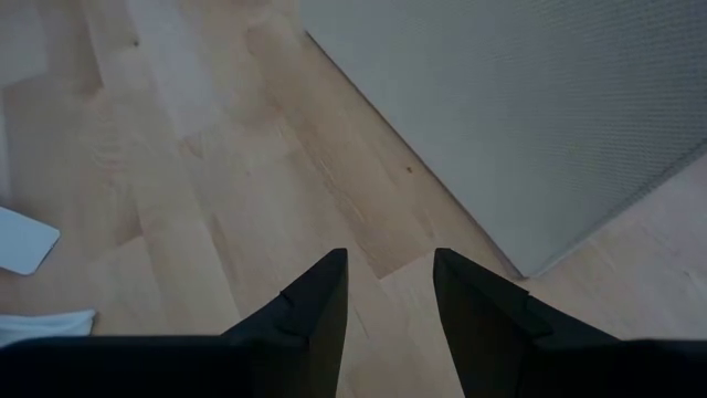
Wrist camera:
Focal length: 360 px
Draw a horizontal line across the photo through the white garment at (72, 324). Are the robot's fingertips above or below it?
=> In the photo, the robot's fingertips are above the white garment at (72, 324).
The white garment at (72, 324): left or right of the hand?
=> Left, that's it.
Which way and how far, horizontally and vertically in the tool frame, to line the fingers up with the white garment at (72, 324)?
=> The gripper should go 197 mm left and 101 mm down.
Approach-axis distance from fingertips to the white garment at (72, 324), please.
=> I'd say 91 mm.
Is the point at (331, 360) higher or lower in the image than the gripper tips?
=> In the image, the point at (331, 360) appears lower than the gripper tips.
